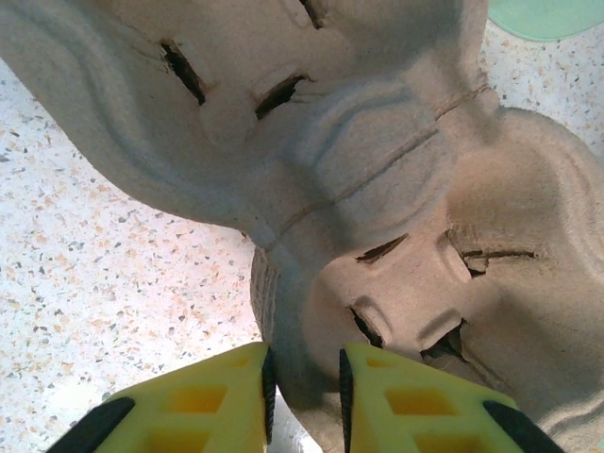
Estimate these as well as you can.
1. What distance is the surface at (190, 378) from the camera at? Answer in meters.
Its depth is about 0.070 m.
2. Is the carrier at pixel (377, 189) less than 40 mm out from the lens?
no
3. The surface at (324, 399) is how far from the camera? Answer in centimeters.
Around 8.9 cm.
